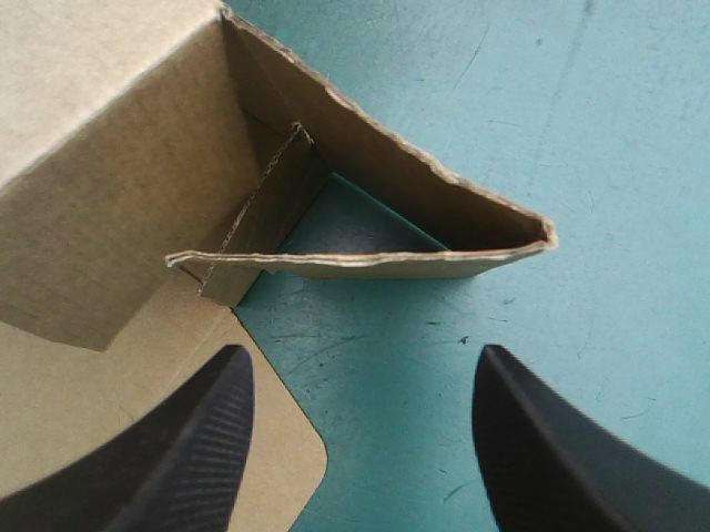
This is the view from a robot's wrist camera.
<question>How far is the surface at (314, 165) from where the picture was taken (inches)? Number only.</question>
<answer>11.5</answer>
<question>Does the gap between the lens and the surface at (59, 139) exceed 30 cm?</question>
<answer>no</answer>
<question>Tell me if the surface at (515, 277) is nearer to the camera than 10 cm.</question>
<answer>no</answer>
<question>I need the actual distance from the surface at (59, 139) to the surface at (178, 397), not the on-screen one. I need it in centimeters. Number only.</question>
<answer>9.3</answer>
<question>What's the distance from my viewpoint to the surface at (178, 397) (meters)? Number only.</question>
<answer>0.093</answer>
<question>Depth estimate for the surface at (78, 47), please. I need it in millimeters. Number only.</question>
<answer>153</answer>
